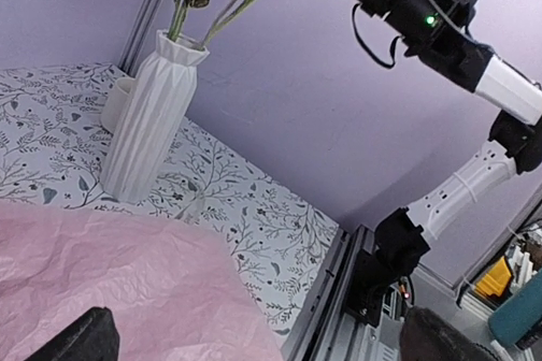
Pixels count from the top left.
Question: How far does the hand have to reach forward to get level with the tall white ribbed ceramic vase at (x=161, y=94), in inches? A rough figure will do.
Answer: 14 in.

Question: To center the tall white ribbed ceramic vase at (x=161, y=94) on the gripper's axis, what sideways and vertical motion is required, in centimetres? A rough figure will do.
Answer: Left: 12 cm, down: 4 cm.

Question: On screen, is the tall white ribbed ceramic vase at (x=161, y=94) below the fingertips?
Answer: No.

